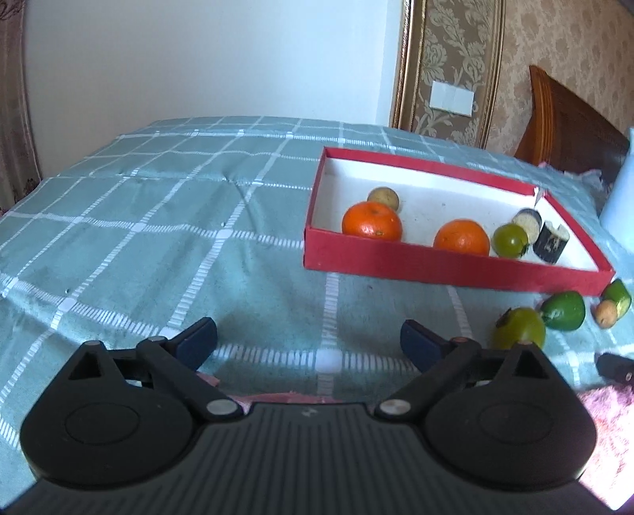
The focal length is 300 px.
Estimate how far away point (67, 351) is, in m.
0.126
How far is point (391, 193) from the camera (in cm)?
25.6
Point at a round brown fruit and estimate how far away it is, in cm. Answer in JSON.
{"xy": [386, 195], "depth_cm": 25.3}
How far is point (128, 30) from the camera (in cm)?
57.2
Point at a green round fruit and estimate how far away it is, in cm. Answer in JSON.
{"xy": [520, 324], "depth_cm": 13.2}
